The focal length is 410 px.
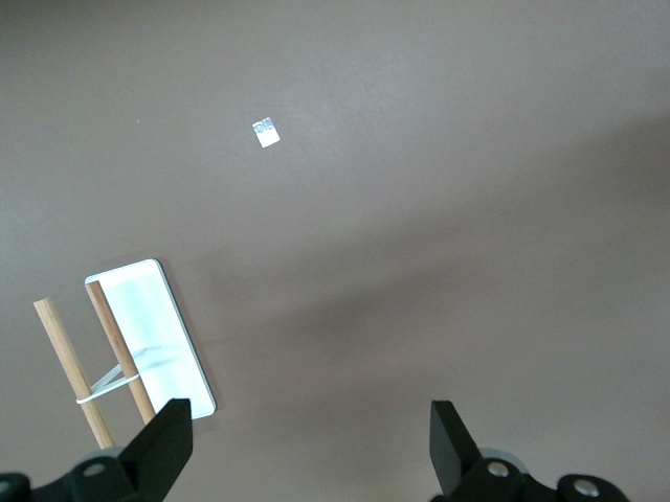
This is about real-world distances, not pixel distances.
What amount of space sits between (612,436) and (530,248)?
1.015 ft

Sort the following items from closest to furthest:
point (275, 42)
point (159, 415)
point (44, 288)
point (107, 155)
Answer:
point (159, 415), point (275, 42), point (107, 155), point (44, 288)

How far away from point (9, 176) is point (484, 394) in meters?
0.697

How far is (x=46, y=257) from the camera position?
0.540 m

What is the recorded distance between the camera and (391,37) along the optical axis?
0.471 m

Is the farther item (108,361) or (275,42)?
(108,361)

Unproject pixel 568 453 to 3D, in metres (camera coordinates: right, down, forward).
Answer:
(0.334, 0.287, 0.582)

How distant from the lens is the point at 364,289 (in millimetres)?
538

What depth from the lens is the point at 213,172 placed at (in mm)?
511

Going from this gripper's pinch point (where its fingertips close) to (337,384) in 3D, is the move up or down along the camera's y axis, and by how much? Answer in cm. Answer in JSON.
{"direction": "down", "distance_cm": 11.9}

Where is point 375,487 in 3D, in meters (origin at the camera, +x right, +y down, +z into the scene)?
(0.055, 0.349, 0.604)

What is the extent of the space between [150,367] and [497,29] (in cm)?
62.3

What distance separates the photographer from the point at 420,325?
1.793 feet

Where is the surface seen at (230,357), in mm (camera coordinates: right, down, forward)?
(-150, 142, 564)

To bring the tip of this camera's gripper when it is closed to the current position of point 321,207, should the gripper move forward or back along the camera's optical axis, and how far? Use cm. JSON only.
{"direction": "forward", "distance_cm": 35.2}

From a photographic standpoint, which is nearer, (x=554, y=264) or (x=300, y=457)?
(x=554, y=264)

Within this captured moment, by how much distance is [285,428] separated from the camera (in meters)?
0.586

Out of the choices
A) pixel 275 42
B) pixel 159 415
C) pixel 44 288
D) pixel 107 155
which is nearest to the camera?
pixel 159 415

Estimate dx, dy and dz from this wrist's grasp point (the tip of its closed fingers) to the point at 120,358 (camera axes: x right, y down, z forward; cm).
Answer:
(-23.5, 5.4, 29.1)

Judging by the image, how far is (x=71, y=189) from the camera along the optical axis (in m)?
0.521

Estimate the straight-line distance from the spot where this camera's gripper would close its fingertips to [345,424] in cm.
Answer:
45.6

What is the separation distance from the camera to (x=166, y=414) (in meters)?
0.134

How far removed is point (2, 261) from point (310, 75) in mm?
480

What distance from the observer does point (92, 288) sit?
1.444 feet

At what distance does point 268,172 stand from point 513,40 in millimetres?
329

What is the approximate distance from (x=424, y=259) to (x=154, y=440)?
443 millimetres

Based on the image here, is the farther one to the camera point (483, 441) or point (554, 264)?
point (483, 441)
